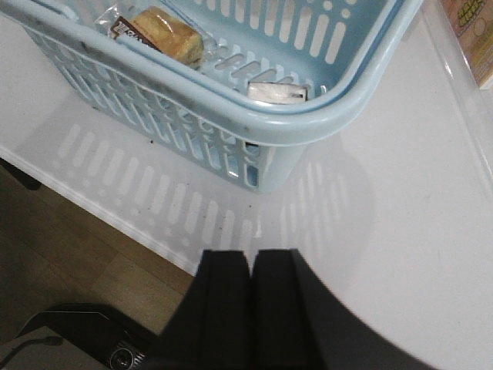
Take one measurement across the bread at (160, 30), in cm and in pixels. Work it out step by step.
Actual size ~ 7.9 cm
Edge pixels: (136, 16), (202, 55)
Apparent size = sqrt((202 - 136)**2 + (55 - 16)**2) = 77 px
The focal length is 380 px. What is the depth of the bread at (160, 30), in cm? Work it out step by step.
Depth = focal length * actual size / apparent size = 380 * 7.9 / 77 = 39.0 cm
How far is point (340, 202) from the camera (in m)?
0.380
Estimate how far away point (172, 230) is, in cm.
36.5
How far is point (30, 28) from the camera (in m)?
0.240
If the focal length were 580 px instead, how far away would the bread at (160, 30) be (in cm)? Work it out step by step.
Depth = focal length * actual size / apparent size = 580 * 7.9 / 77 = 59.5 cm
